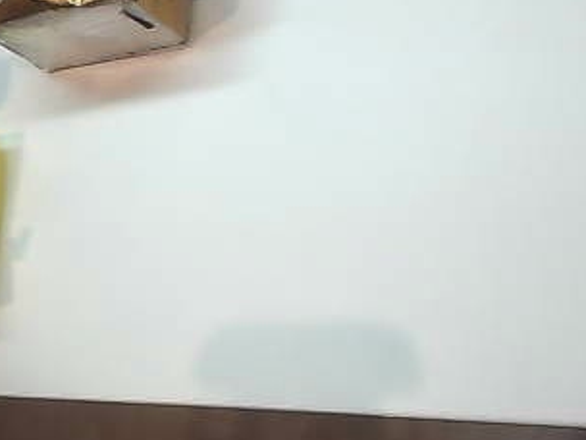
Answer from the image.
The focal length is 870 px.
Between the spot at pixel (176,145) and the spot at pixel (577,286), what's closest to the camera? In the comparison between the spot at pixel (176,145) and the spot at pixel (577,286), the closer to the camera is the spot at pixel (577,286).
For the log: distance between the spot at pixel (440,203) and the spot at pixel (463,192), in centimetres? Going straight from the spot at pixel (440,203) to the spot at pixel (463,192) covers 1.0 centimetres.
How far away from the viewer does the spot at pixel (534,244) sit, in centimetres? Looking through the camera, the spot at pixel (534,244) is about 33.3 centimetres away.
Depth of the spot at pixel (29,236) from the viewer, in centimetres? In camera coordinates, the spot at pixel (29,236) has a depth of 46.5 centimetres.
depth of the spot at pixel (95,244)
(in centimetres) The camera sees the spot at pixel (95,244) at a depth of 43.9 centimetres.
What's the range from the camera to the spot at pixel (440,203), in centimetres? The spot at pixel (440,203) sits 35.4 centimetres from the camera.
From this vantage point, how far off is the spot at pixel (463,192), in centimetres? Along the camera's viewing axis, the spot at pixel (463,192) is 35.0 centimetres out.
